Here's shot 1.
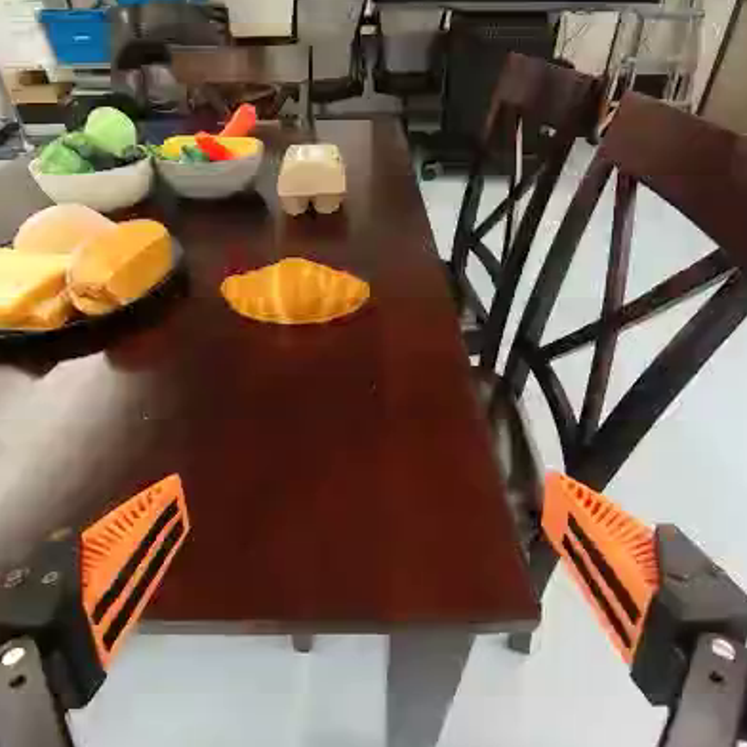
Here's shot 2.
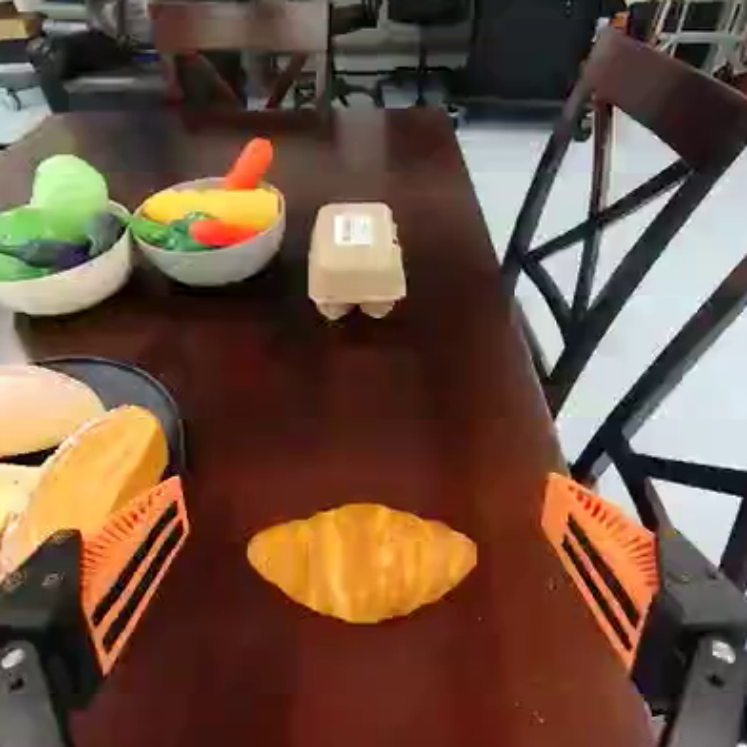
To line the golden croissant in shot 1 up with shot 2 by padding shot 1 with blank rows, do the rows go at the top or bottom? Top.
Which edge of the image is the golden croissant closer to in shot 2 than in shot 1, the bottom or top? Bottom.
